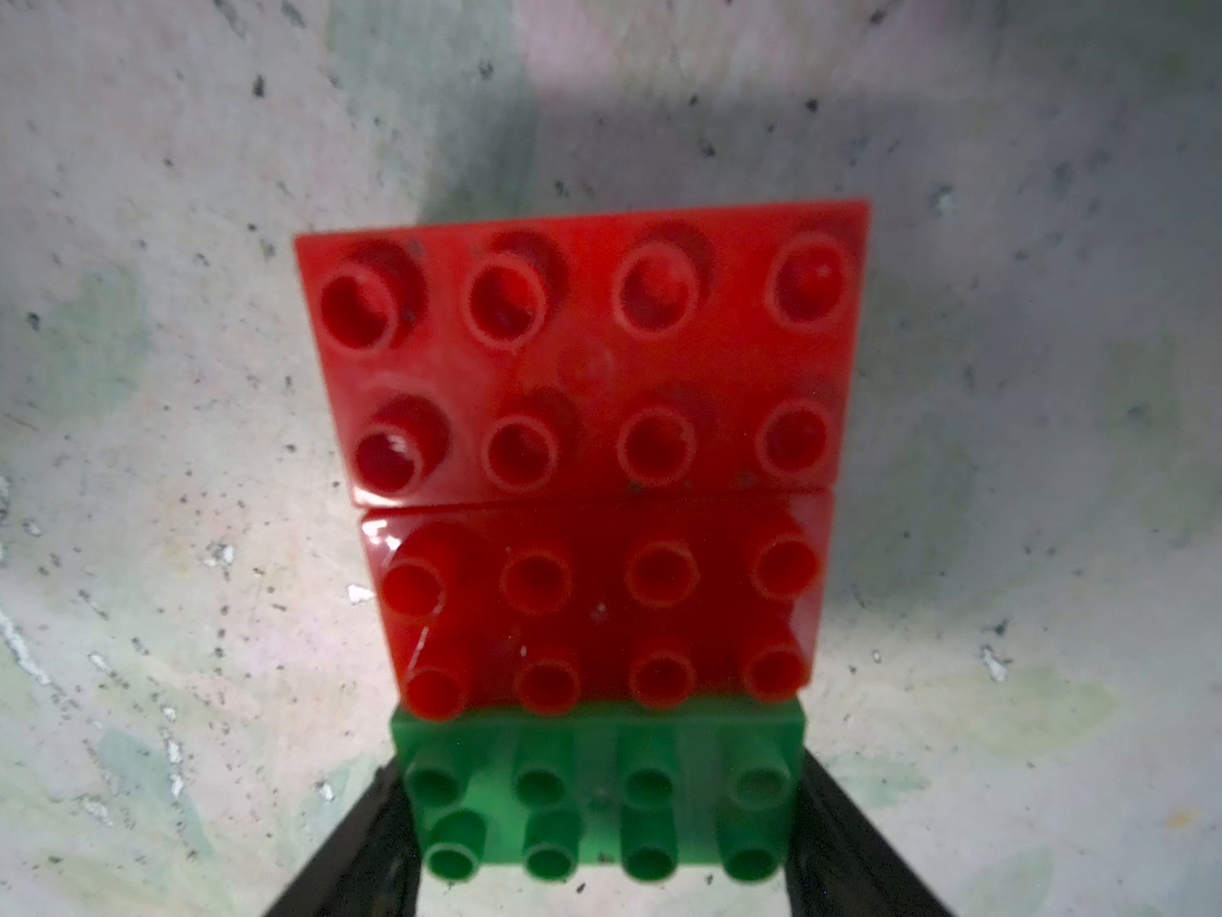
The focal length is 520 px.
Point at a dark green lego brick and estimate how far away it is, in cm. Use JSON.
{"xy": [634, 788], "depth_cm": 7.7}
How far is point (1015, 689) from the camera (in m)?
0.124
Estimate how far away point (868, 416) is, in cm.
10.2
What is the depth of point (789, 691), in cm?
7.1
